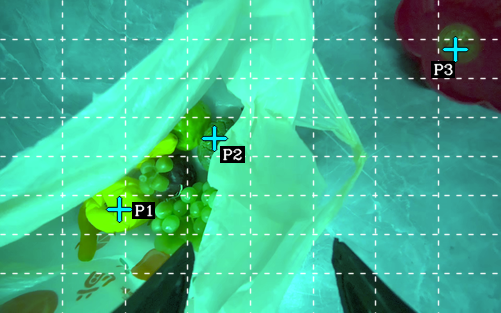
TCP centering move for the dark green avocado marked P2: 5.7 centimetres left, 0.1 centimetres up
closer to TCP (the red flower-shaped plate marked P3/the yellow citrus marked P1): The yellow citrus
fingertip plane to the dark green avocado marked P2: 14.5 centimetres
